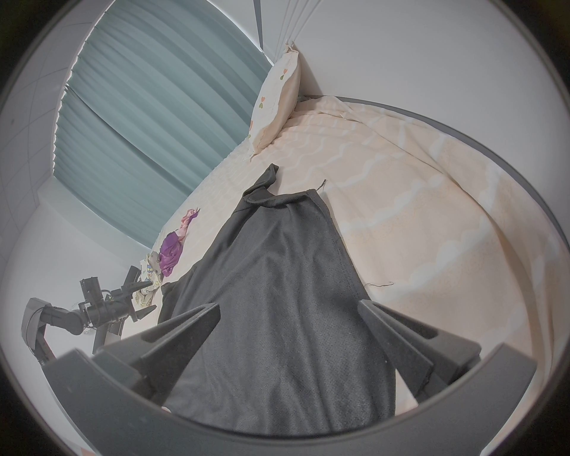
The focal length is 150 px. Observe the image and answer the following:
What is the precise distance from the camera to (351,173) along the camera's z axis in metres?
0.21

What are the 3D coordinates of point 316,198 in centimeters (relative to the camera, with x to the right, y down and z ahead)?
(4.3, -4.1, 20.3)

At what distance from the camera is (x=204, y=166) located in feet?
4.93

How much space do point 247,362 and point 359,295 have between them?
146 mm

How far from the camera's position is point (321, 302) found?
0.13 metres

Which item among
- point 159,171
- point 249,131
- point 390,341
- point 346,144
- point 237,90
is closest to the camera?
point 390,341

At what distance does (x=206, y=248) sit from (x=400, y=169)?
44.4 cm

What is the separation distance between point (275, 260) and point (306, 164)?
0.21 meters

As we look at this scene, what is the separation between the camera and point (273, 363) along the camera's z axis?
0.12 meters

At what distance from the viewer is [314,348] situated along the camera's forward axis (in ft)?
0.37

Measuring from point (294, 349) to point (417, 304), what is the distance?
0.11 meters

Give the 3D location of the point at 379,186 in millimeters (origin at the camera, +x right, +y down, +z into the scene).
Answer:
(118, -51, 168)

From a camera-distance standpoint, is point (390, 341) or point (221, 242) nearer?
point (390, 341)

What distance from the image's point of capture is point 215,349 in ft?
0.57

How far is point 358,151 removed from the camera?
22.3cm

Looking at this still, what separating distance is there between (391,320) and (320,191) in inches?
7.86

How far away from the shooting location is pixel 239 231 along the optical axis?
0.30 m

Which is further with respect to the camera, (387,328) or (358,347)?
(358,347)

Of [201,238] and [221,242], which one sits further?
[201,238]

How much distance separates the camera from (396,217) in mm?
136

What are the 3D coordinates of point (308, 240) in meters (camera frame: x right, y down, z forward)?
(0.030, 0.015, 0.184)

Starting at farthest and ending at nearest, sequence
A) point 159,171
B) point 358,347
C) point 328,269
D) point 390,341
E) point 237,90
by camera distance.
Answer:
point 159,171 → point 237,90 → point 328,269 → point 358,347 → point 390,341

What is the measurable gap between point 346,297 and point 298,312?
52mm
